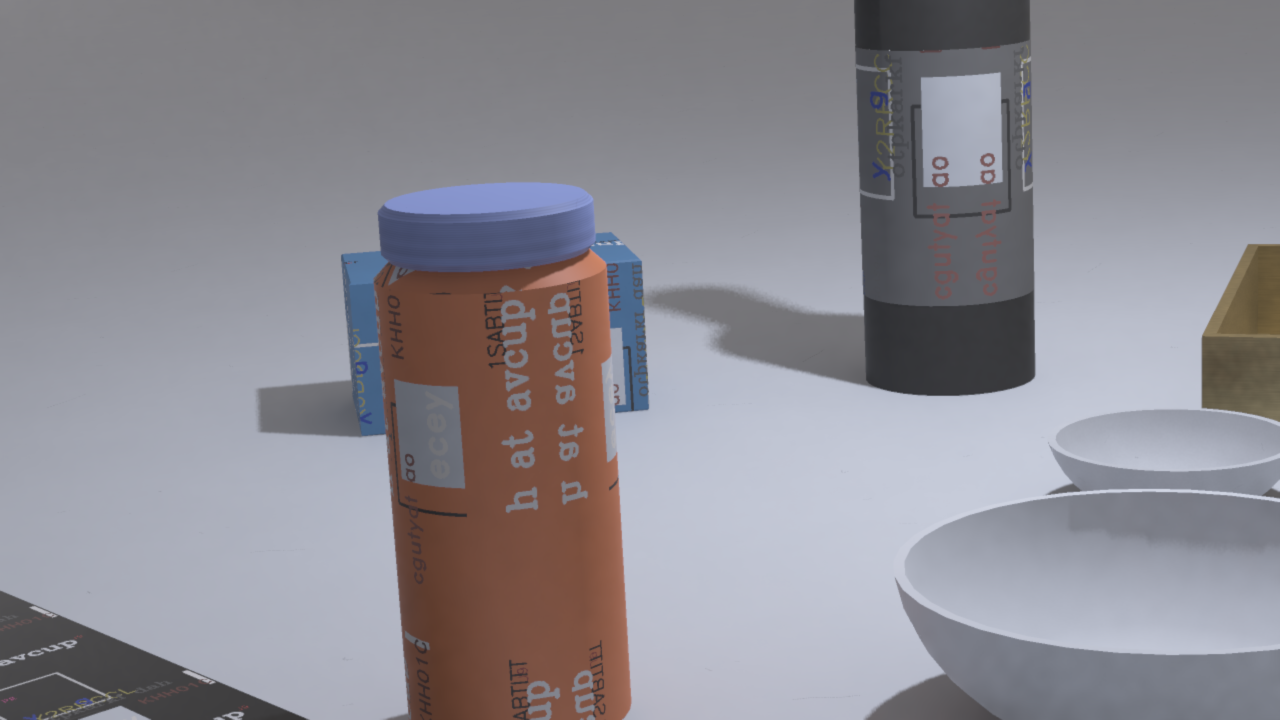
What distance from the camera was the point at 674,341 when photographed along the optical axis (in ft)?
3.687

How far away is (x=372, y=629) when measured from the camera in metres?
0.724

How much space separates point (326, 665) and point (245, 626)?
0.169 feet

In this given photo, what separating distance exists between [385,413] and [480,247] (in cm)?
6.0

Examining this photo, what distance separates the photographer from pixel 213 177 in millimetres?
1825

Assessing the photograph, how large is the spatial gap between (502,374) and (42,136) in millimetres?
1712

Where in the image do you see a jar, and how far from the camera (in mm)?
[502, 454], 585 mm

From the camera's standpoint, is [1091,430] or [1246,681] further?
[1091,430]

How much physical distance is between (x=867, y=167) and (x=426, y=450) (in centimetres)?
43.9

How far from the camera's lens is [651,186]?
5.403 ft

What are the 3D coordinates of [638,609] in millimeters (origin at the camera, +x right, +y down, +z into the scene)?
(0, 81, 729)

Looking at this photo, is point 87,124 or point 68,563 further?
point 87,124

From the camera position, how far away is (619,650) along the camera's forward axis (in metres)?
0.618

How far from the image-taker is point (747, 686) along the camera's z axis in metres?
0.657

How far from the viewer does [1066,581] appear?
0.665m

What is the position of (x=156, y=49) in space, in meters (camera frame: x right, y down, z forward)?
(-0.689, -0.442, 3.219)

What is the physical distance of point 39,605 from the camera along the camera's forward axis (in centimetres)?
76.6
